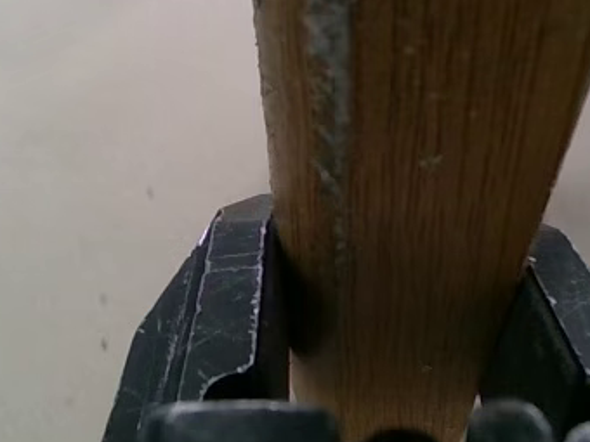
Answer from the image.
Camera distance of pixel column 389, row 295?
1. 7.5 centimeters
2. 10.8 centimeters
1
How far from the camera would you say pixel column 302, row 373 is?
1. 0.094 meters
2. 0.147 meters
1
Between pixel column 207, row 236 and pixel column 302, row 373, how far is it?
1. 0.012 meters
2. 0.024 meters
2
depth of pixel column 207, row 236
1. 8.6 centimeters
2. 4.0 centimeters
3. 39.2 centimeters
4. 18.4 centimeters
1
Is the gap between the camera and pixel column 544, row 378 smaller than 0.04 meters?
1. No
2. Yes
1
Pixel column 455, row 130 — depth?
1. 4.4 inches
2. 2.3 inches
2
